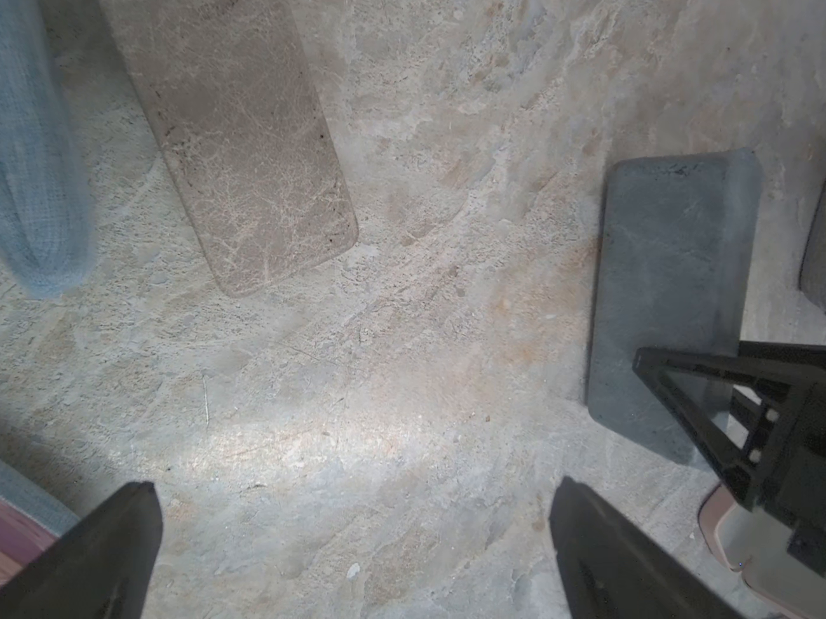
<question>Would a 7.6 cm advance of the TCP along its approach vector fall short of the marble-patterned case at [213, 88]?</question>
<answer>yes</answer>
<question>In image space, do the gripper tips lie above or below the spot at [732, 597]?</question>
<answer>above</answer>
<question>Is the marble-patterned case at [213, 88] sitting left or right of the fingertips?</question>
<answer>left</answer>
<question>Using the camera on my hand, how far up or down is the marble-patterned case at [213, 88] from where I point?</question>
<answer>up 6.7 cm</answer>
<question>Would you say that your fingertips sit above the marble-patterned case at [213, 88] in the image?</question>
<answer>no</answer>
